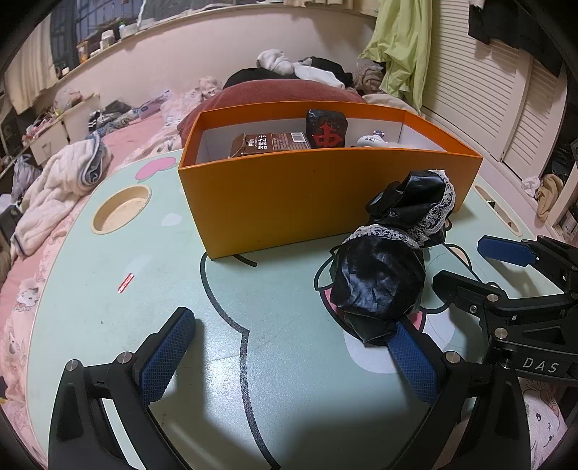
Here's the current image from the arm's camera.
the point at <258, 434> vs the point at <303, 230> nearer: The point at <258, 434>
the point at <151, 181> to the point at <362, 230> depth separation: 11.0 centimetres
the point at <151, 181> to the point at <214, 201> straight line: 16.8 centimetres
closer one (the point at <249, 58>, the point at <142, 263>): The point at <142, 263>
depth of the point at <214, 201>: 10.9 centimetres
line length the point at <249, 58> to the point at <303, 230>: 134.8 centimetres
